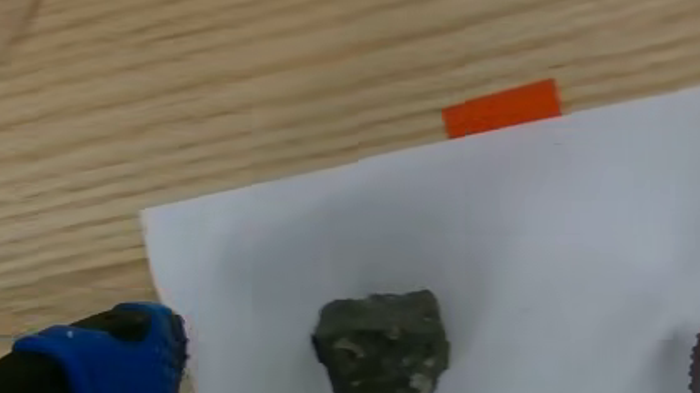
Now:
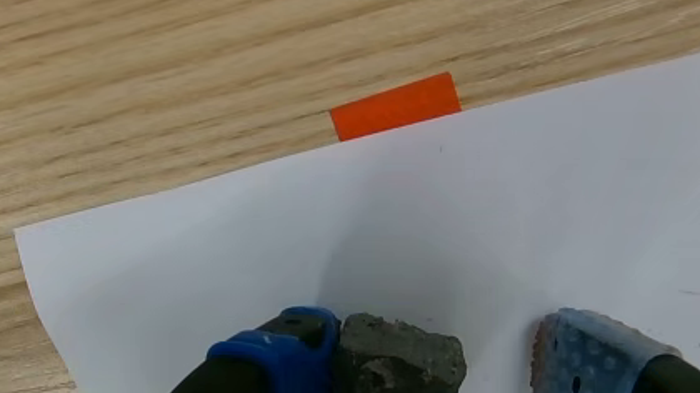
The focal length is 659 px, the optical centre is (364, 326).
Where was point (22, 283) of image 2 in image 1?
[142, 260]
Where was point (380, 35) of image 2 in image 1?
[493, 43]
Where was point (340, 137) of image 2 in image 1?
[450, 135]
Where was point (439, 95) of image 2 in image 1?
[542, 99]
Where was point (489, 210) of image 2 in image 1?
[582, 206]
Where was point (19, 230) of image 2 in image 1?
[145, 211]
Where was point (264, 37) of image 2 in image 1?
[386, 41]
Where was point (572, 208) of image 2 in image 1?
[660, 207]
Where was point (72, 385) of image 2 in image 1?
hidden
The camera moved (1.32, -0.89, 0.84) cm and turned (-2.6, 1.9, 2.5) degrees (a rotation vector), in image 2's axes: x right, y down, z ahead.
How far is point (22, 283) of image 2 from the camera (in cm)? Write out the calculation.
Match in image 1: (142, 260)
Lens distortion: small
Corrected for the turn = (142, 260) rotated by (2.6, -1.9, -2.5) degrees = (113, 239)
Shift in x = 113 - 22 = 91 px
Pixels from centre = 113 - 364 = -251 px
Depth = (focal length · move right - pixels from centre · move ahead) / shift = (659 · 1.32 - (-251) · 0.84) / 91 = (869.88 - (-210.84)) / 91 = 1080.72 / 91 = 11.9 cm
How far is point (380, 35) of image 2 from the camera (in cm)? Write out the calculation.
Match in image 1: (493, 43)
Lens distortion: small
Corrected for the turn = (493, 43) rotated by (2.6, -1.9, -2.5) degrees = (460, 4)
Shift in x = 460 - 380 = 80 px
Pixels from centre = 460 - 364 = 96 px
Depth = (focal length · move right - pixels from centre · move ahead) / shift = (659 · 1.32 - 96 · 0.84) / 80 = (869.88 - 80.64) / 80 = 789.24 / 80 = 9.9 cm
